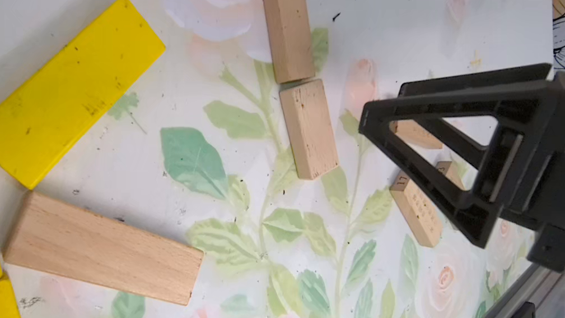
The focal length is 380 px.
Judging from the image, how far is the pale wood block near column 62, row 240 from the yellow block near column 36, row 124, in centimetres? It's about 4.8 cm.
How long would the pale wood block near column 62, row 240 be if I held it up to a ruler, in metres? I'd guess 0.088 m.
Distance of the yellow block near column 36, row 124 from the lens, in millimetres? Around 158 mm.
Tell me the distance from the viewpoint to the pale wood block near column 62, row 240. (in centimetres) Roughly 16.7 cm.
